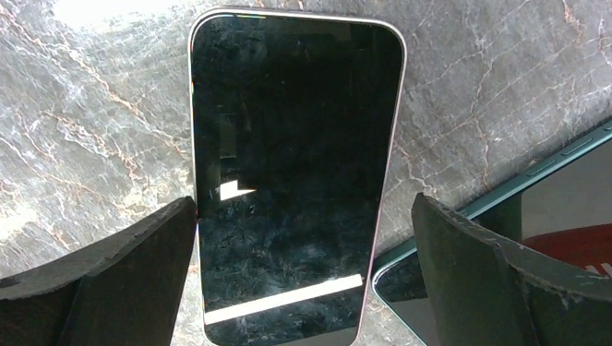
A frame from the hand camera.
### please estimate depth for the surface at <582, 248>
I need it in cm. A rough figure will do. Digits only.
17

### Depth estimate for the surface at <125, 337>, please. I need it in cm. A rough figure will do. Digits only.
9

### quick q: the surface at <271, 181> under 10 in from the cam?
Yes

